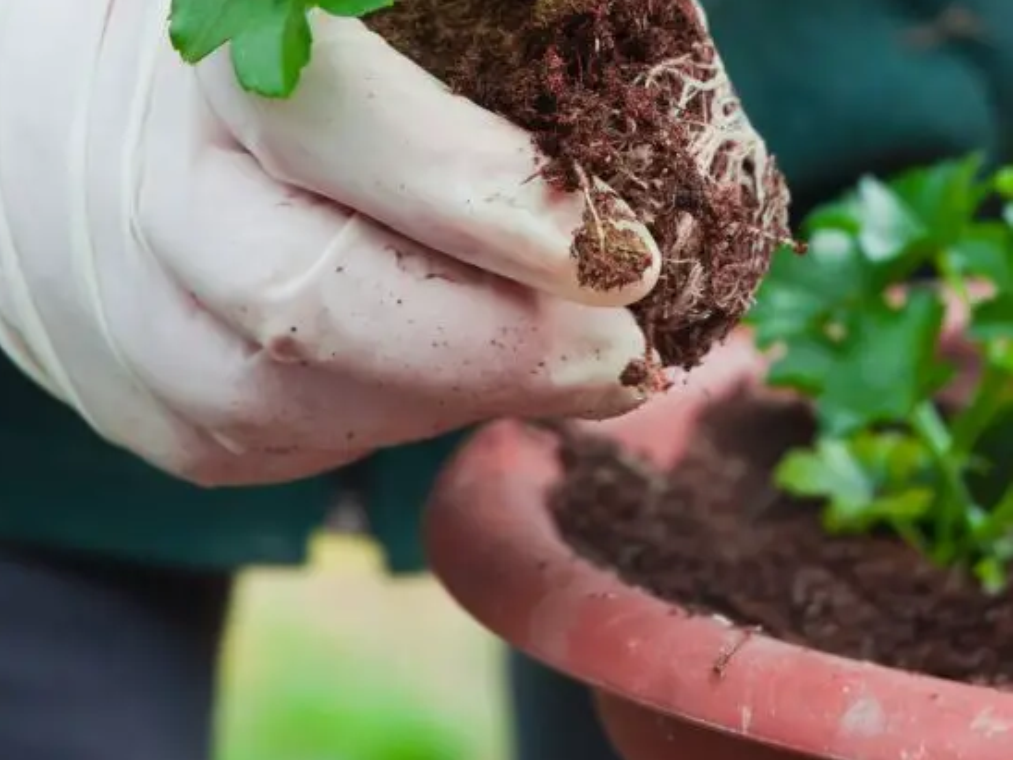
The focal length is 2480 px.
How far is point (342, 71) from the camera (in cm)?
39.1
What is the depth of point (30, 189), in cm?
43.3
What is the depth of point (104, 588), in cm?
62.5
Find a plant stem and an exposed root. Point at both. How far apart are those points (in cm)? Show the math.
Plant stem: at (949, 478), depth ≈ 52.8 cm
Exposed root: at (612, 87), depth ≈ 38.9 cm
Gap across the image ≈ 11.5 cm
Depth gap = 52.8 - 38.9 = 13.9 cm
Total distance = sqrt(gap across the image^2 + depth gap^2) = sqrt(11.5^2 + 13.9^2) = 18.0 cm
